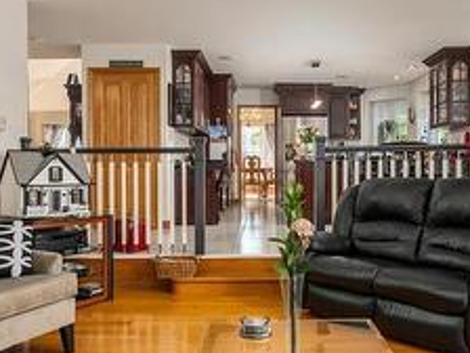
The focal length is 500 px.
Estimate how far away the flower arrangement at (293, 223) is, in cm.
188.9
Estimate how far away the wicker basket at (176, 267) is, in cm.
425.8
